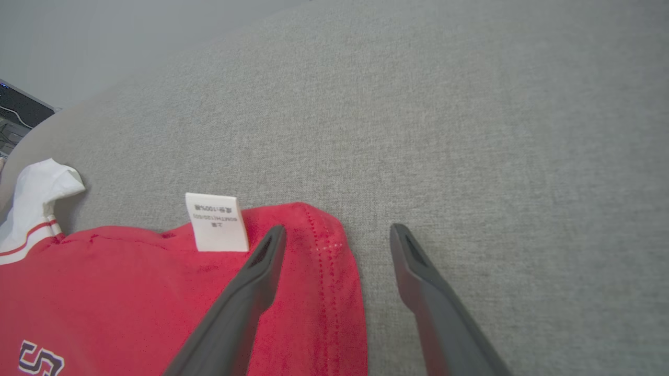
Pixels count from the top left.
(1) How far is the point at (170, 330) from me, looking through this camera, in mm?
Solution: ~135 mm
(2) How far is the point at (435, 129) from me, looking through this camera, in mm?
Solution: ~126 mm
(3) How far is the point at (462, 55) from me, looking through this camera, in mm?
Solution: ~138 mm
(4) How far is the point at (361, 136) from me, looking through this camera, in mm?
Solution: ~140 mm
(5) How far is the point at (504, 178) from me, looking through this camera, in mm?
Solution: ~108 mm
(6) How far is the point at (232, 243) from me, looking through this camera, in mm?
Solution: ~129 mm
